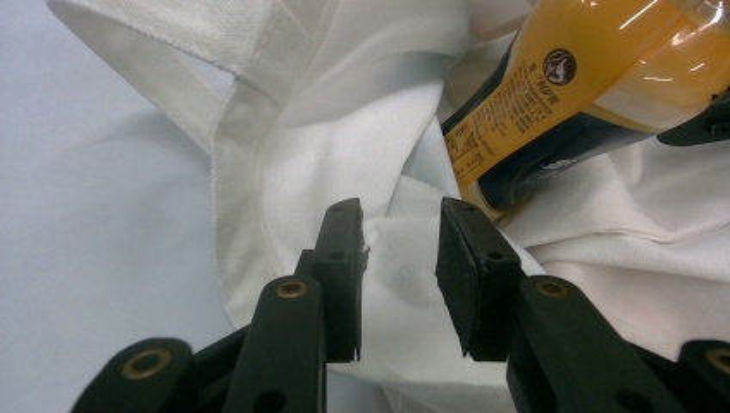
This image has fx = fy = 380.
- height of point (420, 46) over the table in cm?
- 5.8 centimetres
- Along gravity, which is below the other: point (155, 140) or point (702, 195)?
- point (155, 140)
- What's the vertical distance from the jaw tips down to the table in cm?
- 8.1 centimetres
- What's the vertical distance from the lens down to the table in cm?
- 18.5 centimetres
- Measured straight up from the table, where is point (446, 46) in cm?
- 5.6 centimetres
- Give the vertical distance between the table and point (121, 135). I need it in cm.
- 0.0 centimetres
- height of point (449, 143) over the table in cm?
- 4.6 centimetres
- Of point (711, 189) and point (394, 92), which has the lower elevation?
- point (394, 92)
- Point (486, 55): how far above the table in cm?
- 4.4 centimetres
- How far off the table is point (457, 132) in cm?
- 5.4 centimetres
